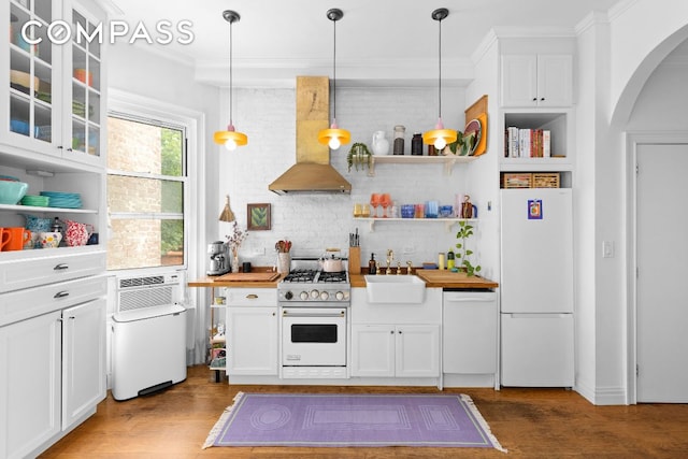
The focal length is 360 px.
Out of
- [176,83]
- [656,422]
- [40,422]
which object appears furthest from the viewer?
[176,83]

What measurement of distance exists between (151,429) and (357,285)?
1.88 metres

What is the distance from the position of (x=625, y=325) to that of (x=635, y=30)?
2.28 metres

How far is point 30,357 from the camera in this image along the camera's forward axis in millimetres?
2115

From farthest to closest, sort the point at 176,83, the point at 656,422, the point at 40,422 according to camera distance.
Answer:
the point at 176,83, the point at 656,422, the point at 40,422

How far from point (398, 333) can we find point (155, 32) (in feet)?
11.5

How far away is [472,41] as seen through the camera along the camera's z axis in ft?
11.1

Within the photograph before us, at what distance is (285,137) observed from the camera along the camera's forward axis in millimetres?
4000

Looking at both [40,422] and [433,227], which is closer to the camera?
[40,422]

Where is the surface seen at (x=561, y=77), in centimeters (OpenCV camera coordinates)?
(192, -133, 315)

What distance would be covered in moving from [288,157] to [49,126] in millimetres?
2141

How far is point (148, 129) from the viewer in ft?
11.8

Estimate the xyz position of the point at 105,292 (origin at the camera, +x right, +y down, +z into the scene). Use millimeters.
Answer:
(-1833, 488, 2756)

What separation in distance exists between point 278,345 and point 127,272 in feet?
5.22

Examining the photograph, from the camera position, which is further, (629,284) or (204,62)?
(204,62)

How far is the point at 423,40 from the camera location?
3.35m

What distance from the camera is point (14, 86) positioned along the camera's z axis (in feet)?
6.70

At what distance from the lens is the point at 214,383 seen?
330 centimetres

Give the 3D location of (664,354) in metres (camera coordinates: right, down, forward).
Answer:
(2.64, 1.03, 2.95)

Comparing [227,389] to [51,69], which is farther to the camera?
[227,389]

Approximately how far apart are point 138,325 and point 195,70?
2.59m

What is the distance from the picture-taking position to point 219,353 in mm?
3422

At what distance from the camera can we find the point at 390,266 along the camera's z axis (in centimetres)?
396
